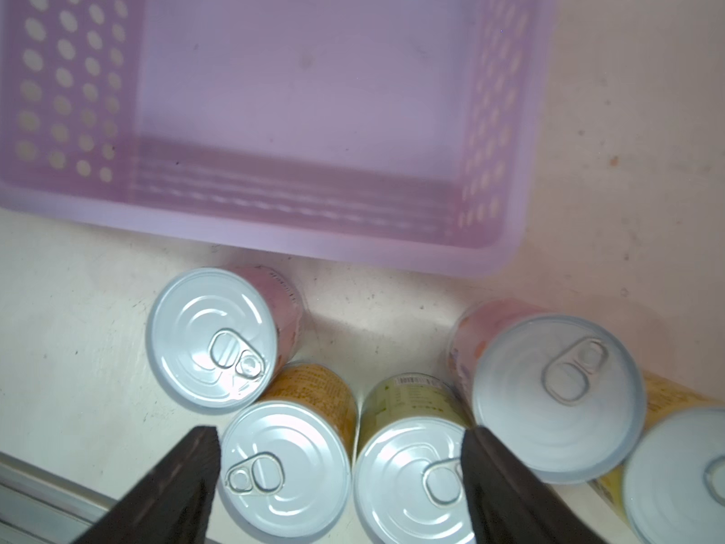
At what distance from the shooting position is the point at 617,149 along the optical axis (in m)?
0.21

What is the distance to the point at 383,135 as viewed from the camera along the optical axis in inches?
8.23

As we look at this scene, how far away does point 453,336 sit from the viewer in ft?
0.68

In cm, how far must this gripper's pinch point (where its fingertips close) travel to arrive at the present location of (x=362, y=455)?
7.7

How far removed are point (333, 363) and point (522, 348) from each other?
0.12m

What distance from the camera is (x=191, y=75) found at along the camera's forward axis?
8.48 inches

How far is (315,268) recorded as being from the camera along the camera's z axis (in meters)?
0.22

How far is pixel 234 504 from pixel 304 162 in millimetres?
201

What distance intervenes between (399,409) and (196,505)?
109 millimetres

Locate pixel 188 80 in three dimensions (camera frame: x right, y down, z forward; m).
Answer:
(-0.127, -0.130, 0.216)

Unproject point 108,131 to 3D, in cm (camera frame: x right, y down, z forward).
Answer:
(-18.1, -9.3, 20.8)

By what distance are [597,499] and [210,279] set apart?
0.928 feet

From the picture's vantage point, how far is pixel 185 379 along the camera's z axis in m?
0.16

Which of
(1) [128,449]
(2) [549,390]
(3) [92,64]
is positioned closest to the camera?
(2) [549,390]

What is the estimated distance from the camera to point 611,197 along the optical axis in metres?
0.21

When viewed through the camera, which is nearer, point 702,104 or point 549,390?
point 549,390

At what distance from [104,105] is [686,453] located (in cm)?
38.8

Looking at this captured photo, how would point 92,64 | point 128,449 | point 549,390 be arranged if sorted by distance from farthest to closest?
1. point 128,449
2. point 92,64
3. point 549,390

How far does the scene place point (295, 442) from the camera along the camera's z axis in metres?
0.16

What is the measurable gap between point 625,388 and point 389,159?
0.572ft

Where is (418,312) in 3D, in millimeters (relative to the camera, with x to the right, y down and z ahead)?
(39, 27, 215)

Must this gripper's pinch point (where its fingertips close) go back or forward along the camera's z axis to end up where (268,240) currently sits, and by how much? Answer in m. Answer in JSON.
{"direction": "forward", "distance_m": 0.041}

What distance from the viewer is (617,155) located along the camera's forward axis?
0.677ft

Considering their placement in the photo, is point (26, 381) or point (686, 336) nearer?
point (686, 336)

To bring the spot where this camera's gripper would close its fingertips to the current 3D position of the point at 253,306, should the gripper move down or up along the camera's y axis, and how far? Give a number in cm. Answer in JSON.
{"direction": "up", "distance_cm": 3.3}

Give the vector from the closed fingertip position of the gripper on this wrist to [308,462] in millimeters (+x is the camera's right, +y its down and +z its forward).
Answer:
(-25, 44, 66)
